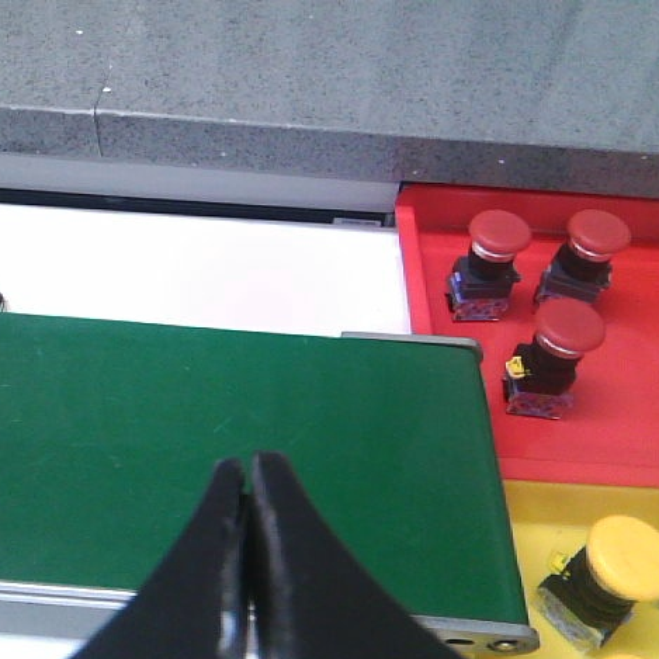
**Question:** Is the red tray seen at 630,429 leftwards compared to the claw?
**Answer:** no

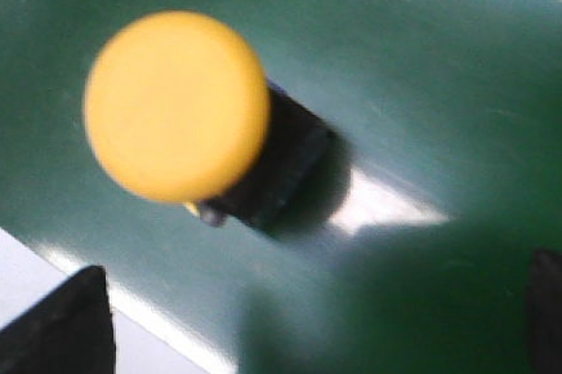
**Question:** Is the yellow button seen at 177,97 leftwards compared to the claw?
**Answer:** yes

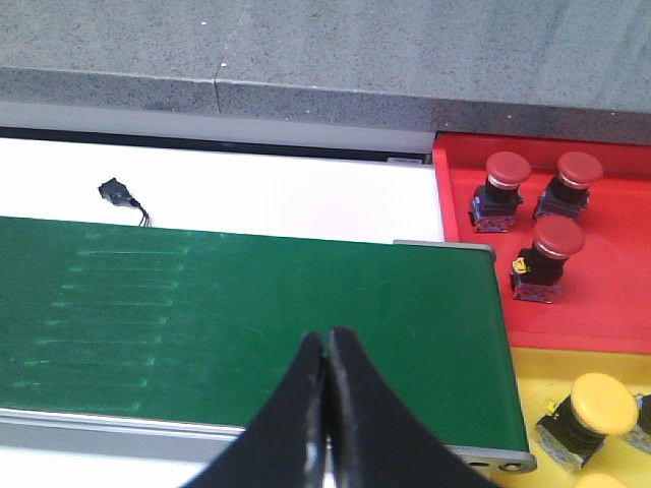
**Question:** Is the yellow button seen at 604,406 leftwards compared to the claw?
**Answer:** no

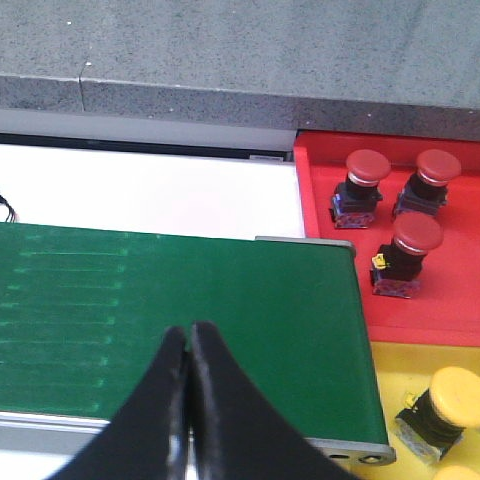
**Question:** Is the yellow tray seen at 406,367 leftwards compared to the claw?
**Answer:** no

